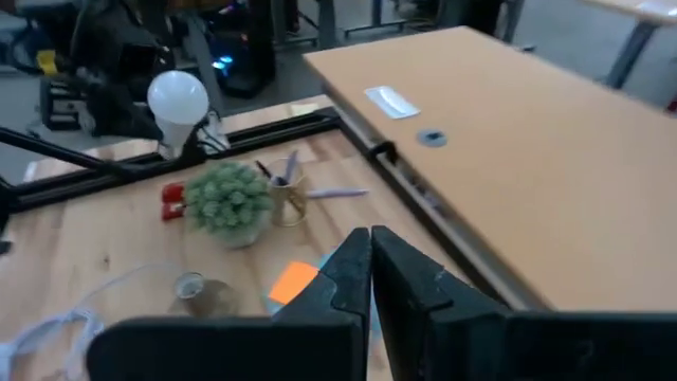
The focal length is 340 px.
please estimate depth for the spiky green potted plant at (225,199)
538 millimeters.
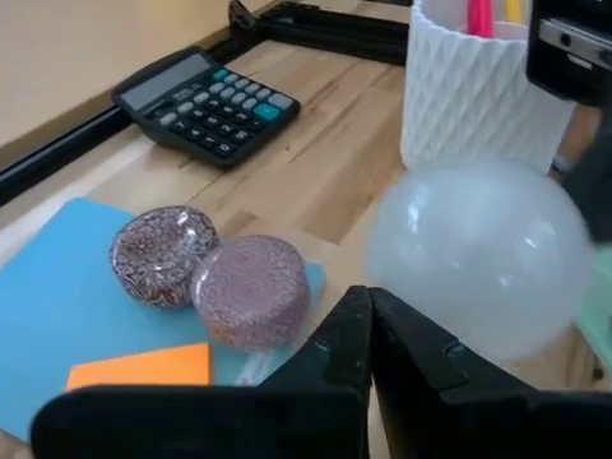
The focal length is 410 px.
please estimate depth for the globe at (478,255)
110 millimeters.
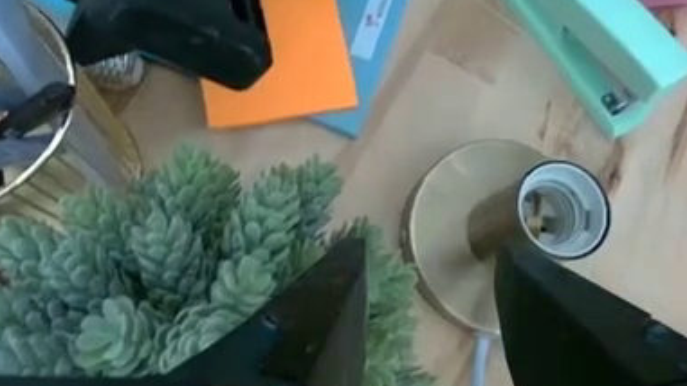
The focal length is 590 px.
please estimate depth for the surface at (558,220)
248 millimeters.
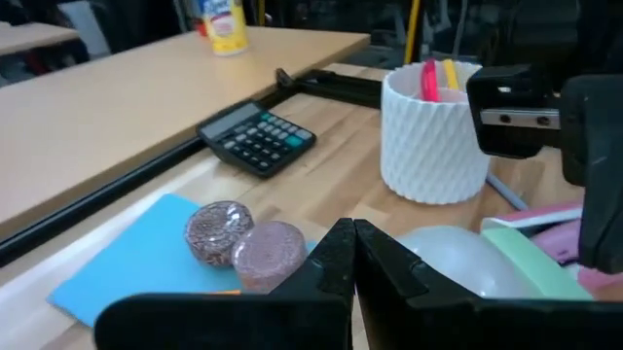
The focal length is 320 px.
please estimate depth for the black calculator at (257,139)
453 millimeters.
